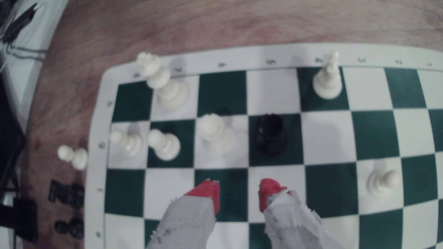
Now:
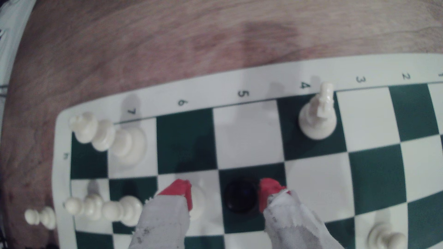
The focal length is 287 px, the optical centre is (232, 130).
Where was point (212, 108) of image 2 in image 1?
[246, 71]
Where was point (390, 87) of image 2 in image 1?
[385, 68]
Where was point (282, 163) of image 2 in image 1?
[299, 114]
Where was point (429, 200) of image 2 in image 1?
[420, 160]
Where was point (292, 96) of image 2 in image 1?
[308, 67]
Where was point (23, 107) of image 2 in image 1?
[66, 66]
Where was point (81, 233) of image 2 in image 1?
[112, 170]
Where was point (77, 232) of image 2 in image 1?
[108, 169]
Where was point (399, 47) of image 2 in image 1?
[395, 41]
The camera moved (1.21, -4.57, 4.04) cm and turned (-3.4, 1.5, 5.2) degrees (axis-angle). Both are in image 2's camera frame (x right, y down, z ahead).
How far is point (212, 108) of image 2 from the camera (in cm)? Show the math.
In image 1: (246, 71)
Lens distortion: small
With the camera's turn undone = (246, 71) rotated by (3.4, -1.5, -5.2) degrees = (232, 52)
Disparity in y = 52 - 108 = -56 px
Pixels from centre = 52 - 130 = -78 px
Depth = (focal length * move down - pixels from centre * move ahead) / disparity = (287 * (-4.57) - (-78) * 4.04) / (-56) = (-1311.59 - (-315.12)) / (-56) = -996.47 / (-56) = 17.8 cm
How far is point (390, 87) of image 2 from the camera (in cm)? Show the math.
In image 1: (385, 68)
Lens distortion: too large to triangulate
Depth ≈ 15.7 cm
